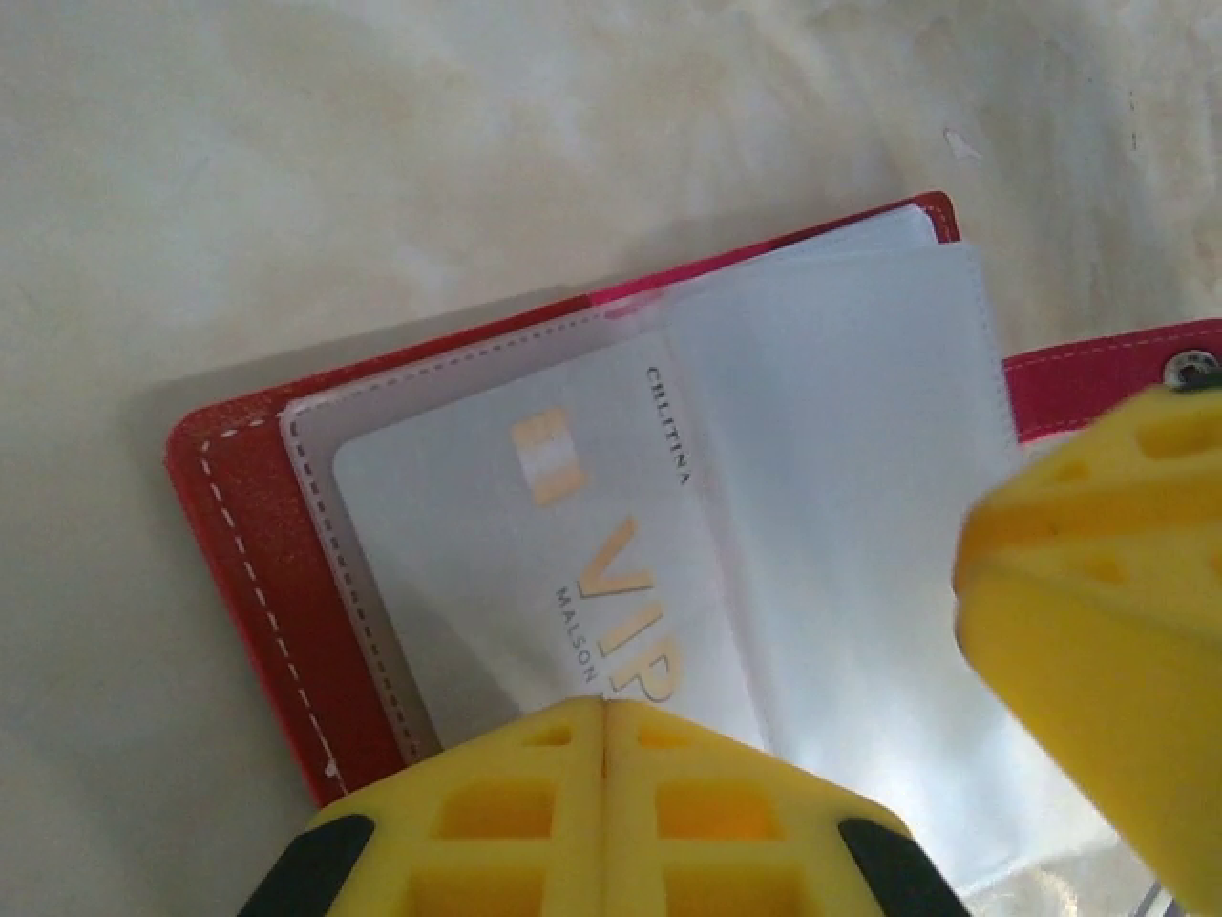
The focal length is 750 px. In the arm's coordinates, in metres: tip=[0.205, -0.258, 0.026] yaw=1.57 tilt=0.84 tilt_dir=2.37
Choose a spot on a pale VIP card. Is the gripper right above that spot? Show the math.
Pale VIP card: pixel (527, 514)
Where the gripper would land: (548, 720)
Error right in the picture ~ -0.008 m
Error up in the picture ~ 0.028 m
Picture right, in the arm's axes = (cos(yaw), sin(yaw)) = (cos(1.57), sin(1.57)) = (0.001, 1.000)
Picture up, in the arm's axes = (-sin(yaw), cos(yaw)) = (-1.000, 0.001)
Move = error right * picture right + error up * picture up = -0.008 * (0.001, 1.000) + 0.028 * (-1.000, 0.001) = (-0.028, -0.008) m
New position = tip + move = (0.205, -0.258) + (-0.028, -0.008) = (0.177, -0.266) m
Distance to move = sqrt((-0.028)**2 + (-0.008)**2) = 0.029 m
Lined up (within 0.02 m)? 0.029 >= 0.02, so no
